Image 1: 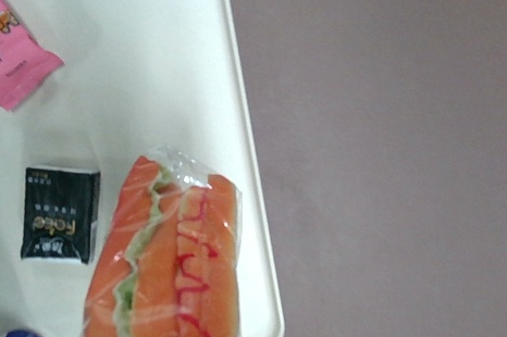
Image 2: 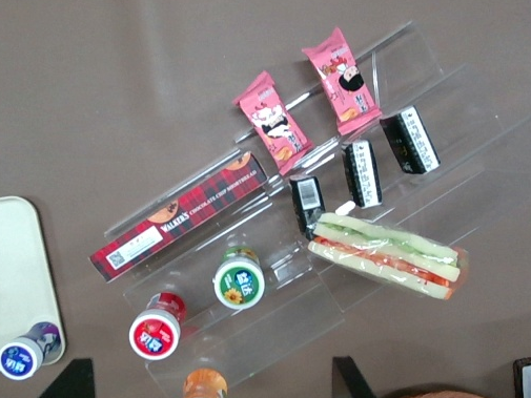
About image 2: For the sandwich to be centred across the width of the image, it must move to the left.
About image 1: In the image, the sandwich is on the left.
